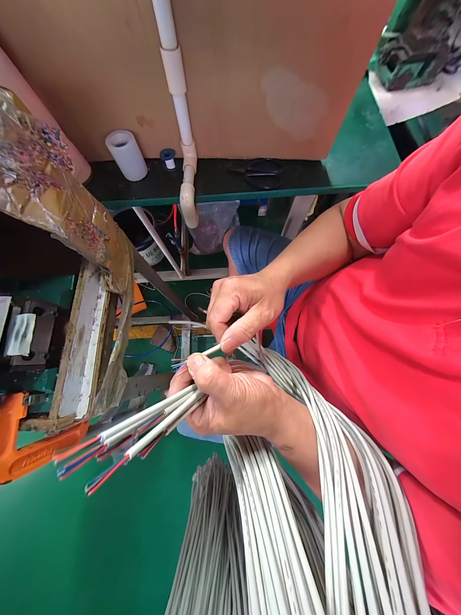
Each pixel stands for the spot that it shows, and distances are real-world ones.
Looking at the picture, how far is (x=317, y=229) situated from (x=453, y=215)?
173mm

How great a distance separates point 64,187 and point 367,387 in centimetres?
42.7

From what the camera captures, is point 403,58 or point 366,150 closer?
point 366,150

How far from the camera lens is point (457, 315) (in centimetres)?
15.8

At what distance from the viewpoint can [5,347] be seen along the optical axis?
198 mm

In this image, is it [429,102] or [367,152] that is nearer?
[367,152]

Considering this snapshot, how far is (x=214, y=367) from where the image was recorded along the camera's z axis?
7.04 inches

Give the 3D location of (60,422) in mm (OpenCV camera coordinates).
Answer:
(-203, 137, 233)

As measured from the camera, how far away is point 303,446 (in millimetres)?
203

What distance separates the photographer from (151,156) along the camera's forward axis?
1.325 feet

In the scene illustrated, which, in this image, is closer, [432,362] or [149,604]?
[432,362]

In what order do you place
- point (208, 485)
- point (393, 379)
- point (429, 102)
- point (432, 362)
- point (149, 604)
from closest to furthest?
point (432, 362) < point (393, 379) < point (208, 485) < point (429, 102) < point (149, 604)

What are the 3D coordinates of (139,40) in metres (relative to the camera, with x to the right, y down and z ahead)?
(-0.119, -0.352, 0.257)

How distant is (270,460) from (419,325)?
0.672ft

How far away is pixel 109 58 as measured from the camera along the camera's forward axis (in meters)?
0.28

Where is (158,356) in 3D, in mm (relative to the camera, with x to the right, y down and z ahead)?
(-356, 242, 969)

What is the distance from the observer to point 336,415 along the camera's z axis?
26.7 cm

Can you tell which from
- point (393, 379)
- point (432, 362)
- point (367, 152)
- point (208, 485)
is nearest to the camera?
point (432, 362)

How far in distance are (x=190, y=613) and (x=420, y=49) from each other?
1180mm

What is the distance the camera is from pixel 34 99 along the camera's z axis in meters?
0.29

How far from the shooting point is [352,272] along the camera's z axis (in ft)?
1.03

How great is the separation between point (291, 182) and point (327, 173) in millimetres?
78

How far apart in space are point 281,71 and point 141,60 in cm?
20.1
